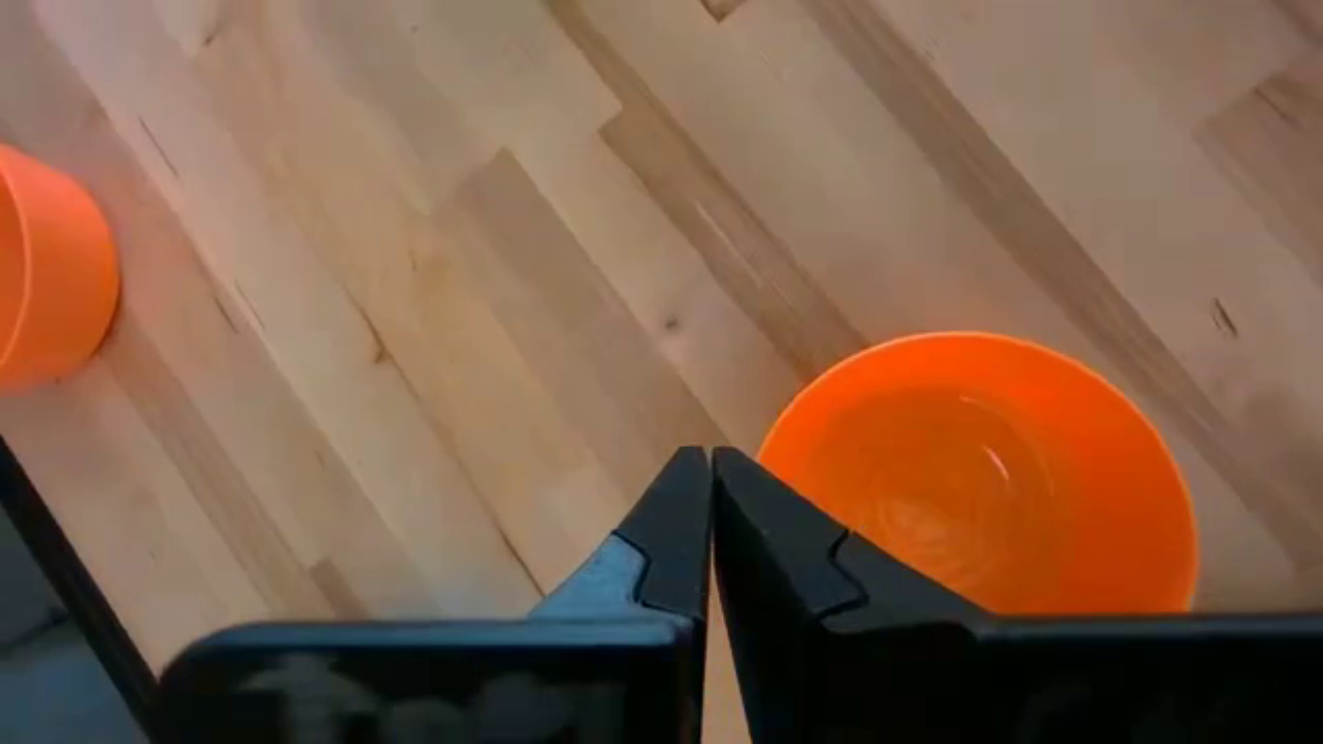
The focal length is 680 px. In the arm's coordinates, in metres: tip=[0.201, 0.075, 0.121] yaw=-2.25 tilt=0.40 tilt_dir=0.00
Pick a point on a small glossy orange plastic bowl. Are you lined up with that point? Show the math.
Small glossy orange plastic bowl: at (56, 249)
Spot straight below the gripper: (787, 403)
Error right in the image ≈ -0.276 m
Error up in the image ≈ 0.057 m
Image right, in the arm's axes = (cos(yaw), sin(yaw)) = (cos(-2.25), sin(-2.25)) = (-0.628, -0.778)
Image up, in the arm's axes = (-sin(yaw), cos(yaw)) = (0.778, -0.628)
Move = error right × image right + error up × image up = -0.276 × (-0.628, -0.778) + 0.057 × (0.778, -0.628) = (0.218, 0.179) m
New position = tip + move = (0.201, 0.075) + (0.218, 0.179) = (0.419, 0.254) m
Distance to move = √(0.218² + 0.179²) = 0.282 m
Lined up (within 0.02 m)? 0.282 ≥ 0.02, so no
